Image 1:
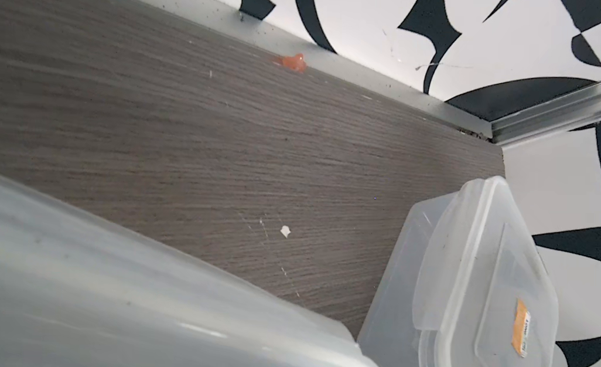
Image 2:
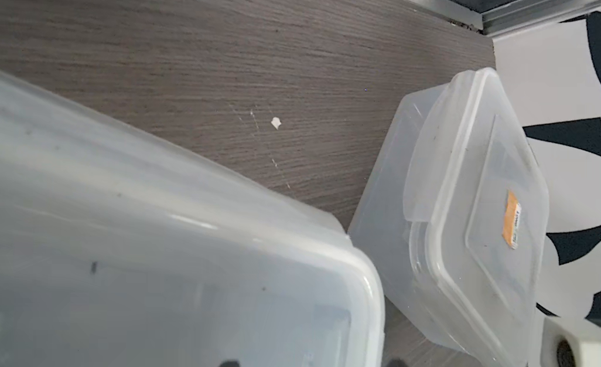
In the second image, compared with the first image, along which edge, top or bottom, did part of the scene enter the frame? Bottom.
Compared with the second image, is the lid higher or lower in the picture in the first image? Lower.
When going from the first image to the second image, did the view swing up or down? Down.
